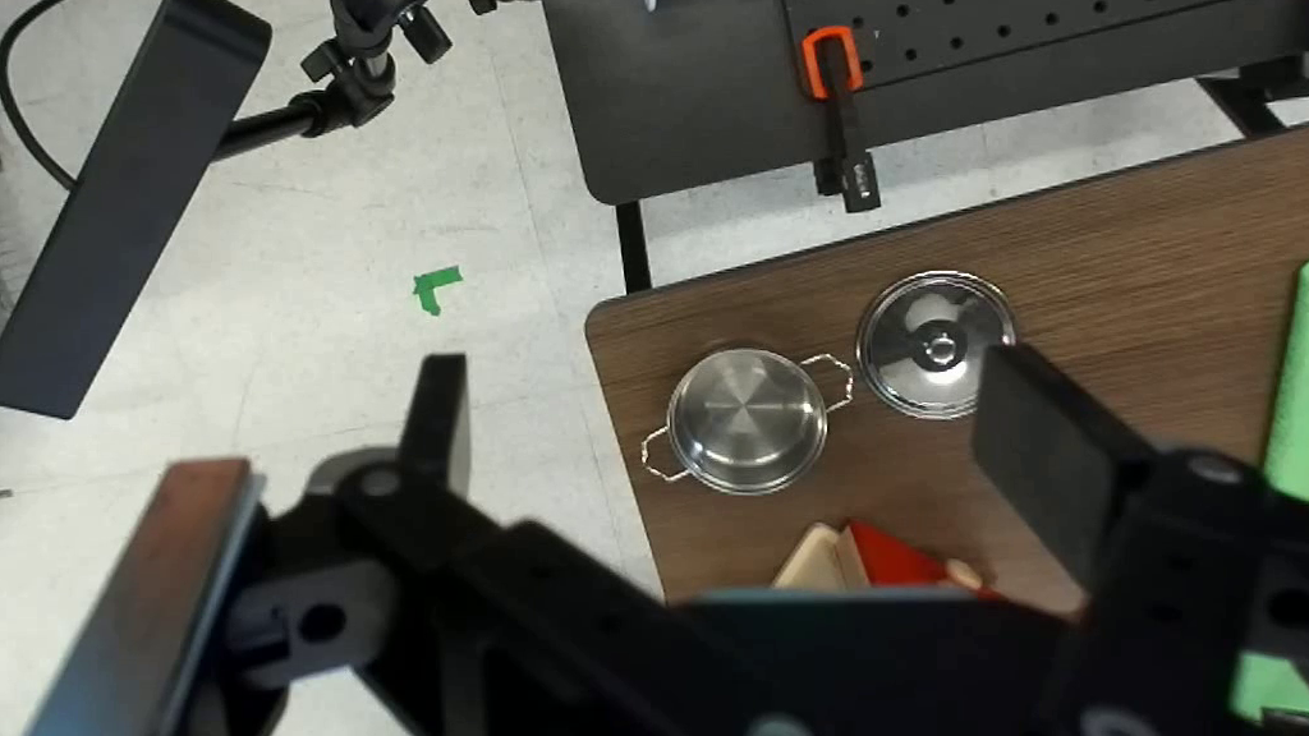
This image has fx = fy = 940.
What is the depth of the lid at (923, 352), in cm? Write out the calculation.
Physical span ≈ 9.8 cm
Edge pixels: (891, 405), (972, 275)
Span in the image = √((972 - 891)² + (405 - 275)²) = 153 px
Depth = focal length · physical span / span in the image = 940 · 9.8 / 153 = 60.2 cm
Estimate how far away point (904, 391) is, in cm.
61.0
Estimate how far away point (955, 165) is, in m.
1.305
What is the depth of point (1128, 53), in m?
0.552
